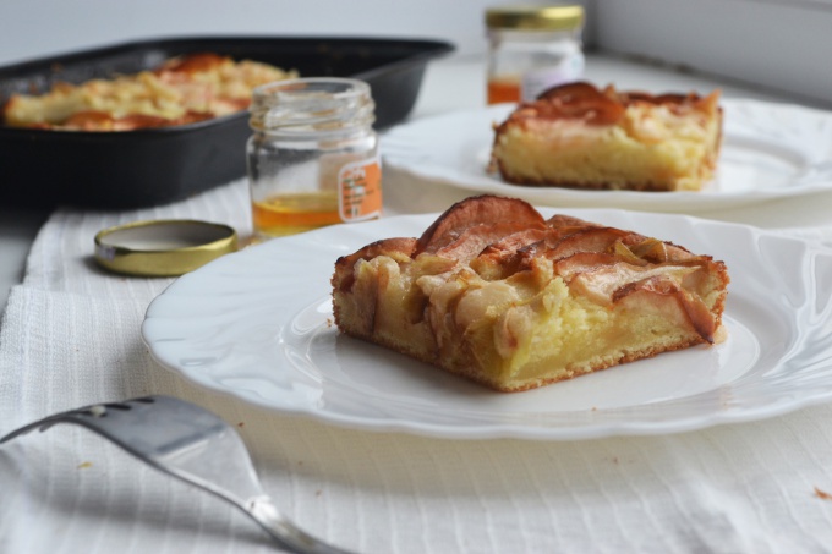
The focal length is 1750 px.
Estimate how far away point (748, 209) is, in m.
0.611
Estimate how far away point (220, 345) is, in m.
0.475
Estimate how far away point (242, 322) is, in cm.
49.4
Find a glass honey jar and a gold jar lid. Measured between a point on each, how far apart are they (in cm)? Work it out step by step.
Glass honey jar: at (312, 155), depth ≈ 59.6 cm
Gold jar lid: at (163, 246), depth ≈ 58.5 cm
Offset in the image plane ≈ 5.8 cm
Depth offset = 59.6 - 58.5 = 1.1 cm
Straight-line distance = √(offset in the image plane² + depth offset²) = √(5.8² + 1.1²) = 5.9 cm
